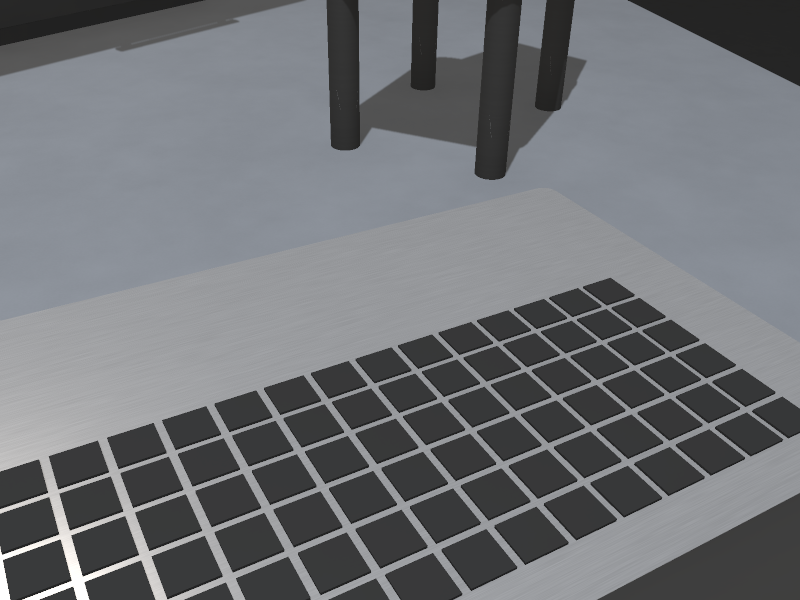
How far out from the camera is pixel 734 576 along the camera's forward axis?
0.12m

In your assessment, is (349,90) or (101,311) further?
(349,90)

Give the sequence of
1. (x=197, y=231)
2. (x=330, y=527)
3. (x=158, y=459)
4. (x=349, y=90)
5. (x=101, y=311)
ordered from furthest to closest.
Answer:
(x=349, y=90)
(x=197, y=231)
(x=101, y=311)
(x=158, y=459)
(x=330, y=527)

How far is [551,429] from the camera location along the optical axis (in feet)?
0.94

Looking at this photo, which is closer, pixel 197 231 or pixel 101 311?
pixel 101 311

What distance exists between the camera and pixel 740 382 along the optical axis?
0.31m

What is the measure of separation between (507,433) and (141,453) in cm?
12.5

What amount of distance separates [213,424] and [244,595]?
74 millimetres

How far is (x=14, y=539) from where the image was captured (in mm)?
244

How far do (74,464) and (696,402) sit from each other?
21.9cm

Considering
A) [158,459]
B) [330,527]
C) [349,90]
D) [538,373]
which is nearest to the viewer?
[330,527]

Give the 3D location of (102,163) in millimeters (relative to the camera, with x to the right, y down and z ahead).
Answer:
(-182, -83, 501)

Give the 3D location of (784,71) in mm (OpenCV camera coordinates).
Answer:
(1768, -1051, 3770)

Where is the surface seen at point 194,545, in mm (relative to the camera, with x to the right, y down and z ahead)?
(-61, 73, 243)

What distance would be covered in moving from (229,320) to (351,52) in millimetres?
220

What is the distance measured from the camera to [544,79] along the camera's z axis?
1.900ft

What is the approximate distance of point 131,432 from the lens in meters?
0.28

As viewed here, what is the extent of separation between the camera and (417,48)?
0.61m

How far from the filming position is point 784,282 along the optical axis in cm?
39.8

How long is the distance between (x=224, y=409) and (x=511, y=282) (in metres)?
0.14

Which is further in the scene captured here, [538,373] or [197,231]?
[197,231]

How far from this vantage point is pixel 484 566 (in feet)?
0.78
